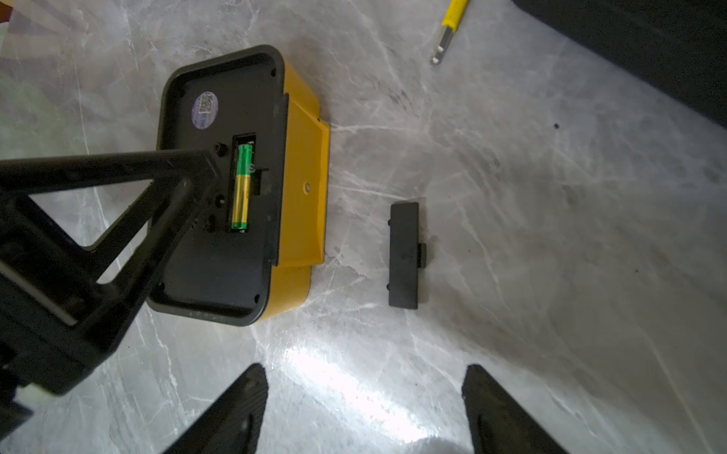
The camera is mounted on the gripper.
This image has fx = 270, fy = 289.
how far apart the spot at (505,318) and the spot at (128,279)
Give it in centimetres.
Approx. 17 centimetres.
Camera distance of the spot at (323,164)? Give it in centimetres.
Approx. 17 centimetres.
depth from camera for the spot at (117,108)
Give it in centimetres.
Approx. 27 centimetres.
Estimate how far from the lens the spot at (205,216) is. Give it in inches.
Approx. 6 inches.
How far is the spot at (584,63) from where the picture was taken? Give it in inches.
Approx. 5 inches.
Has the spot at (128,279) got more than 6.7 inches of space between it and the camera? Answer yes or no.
No.
